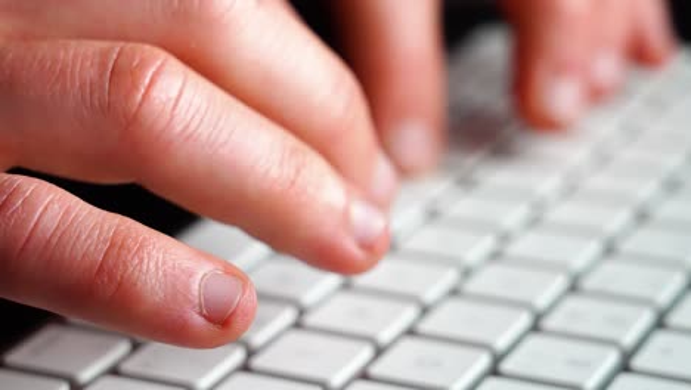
what is distance of the keyboard key at (477, 324) to the camera
[cm] Number only.
29.3
what is distance of the spot at (191, 135) to the camera
[cm] Number only.
27.5
what is distance of the spot at (643, 219) to the camera
[cm] Number only.
33.6
what is distance of the spot at (459, 178) to the camera
[cm] Number only.
36.1
what is distance of the spot at (589, 120) to the camera
[cm] Number only.
39.9
